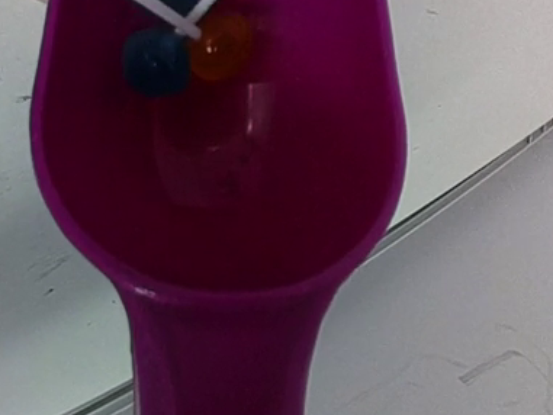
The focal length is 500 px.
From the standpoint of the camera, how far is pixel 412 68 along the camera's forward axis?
0.294 meters

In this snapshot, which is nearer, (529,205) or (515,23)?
(515,23)

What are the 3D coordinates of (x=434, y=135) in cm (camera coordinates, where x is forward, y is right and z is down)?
(33.1, 10.9, -4.9)

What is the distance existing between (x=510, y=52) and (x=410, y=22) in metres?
0.124

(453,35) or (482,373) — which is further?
(453,35)

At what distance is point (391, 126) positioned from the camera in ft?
0.254

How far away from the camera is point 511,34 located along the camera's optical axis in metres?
0.341

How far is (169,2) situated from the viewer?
3.73 inches

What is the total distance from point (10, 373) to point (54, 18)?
218 millimetres

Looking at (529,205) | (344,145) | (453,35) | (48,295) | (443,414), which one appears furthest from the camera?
(529,205)

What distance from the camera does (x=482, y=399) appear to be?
263mm

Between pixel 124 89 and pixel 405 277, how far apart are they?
29.3 cm

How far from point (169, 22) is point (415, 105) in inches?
9.53

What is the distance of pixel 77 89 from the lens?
75 mm

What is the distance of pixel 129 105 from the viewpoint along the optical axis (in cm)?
9.2

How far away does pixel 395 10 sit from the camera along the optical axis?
0.269 m

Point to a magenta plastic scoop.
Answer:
(215,211)

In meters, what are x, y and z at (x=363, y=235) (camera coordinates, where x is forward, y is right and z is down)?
(0.069, 0.012, 0.004)
